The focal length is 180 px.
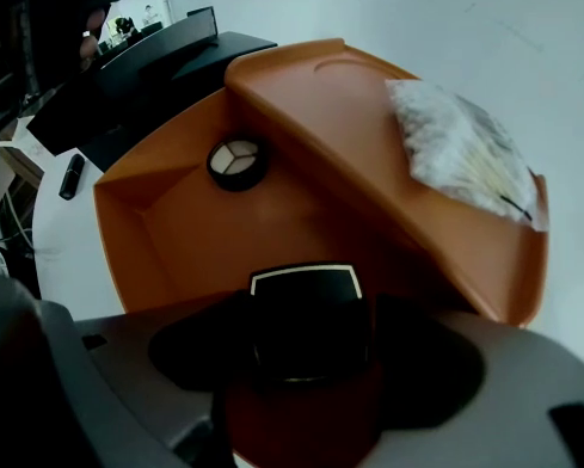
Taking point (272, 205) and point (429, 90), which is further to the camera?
point (272, 205)

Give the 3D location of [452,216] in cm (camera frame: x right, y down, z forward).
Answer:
(7.2, -0.6, 6.4)

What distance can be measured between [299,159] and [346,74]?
87mm

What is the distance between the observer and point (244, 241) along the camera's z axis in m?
0.130

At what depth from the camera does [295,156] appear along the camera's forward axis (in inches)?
4.64

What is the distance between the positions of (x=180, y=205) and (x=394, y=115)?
176 millimetres

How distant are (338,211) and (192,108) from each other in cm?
13.6

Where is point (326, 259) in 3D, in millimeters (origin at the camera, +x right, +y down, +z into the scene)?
(23, 17, 119)

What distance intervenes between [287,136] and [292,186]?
42 mm

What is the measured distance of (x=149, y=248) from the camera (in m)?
0.128

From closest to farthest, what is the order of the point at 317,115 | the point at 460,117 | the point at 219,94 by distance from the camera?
the point at 460,117
the point at 317,115
the point at 219,94

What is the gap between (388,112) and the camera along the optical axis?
0.088 meters

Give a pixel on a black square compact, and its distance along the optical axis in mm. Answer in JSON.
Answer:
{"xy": [307, 319], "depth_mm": 93}

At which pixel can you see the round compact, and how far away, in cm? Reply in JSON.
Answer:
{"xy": [238, 161], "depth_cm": 13.6}

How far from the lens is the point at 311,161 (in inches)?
4.04

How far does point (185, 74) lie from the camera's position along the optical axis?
0.123m

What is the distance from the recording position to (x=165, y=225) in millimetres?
139

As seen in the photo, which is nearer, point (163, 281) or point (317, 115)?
point (317, 115)

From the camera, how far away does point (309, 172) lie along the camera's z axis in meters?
0.119
